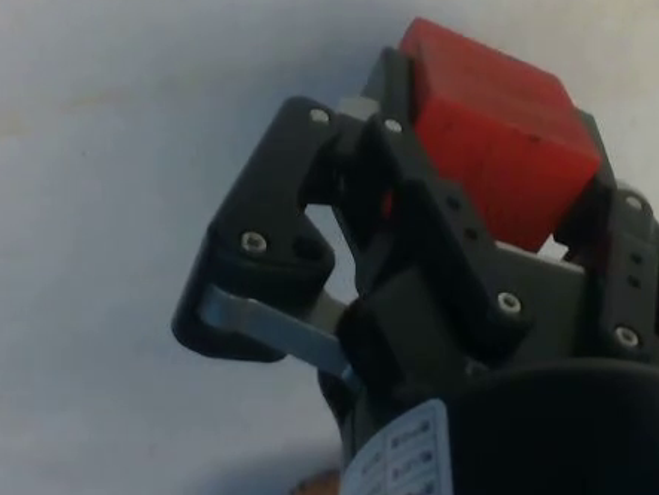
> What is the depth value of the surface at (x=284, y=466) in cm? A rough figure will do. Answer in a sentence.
The surface at (x=284, y=466) appears at a camera distance of 46 cm.
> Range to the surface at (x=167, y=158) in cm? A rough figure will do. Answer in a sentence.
The distance between the camera and the surface at (x=167, y=158) comes out to 34 cm.
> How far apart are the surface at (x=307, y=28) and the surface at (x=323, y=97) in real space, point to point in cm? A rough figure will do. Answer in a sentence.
The surface at (x=307, y=28) and the surface at (x=323, y=97) are 3 cm apart.
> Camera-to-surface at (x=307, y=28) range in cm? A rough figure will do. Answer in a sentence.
The depth of the surface at (x=307, y=28) is 31 cm.
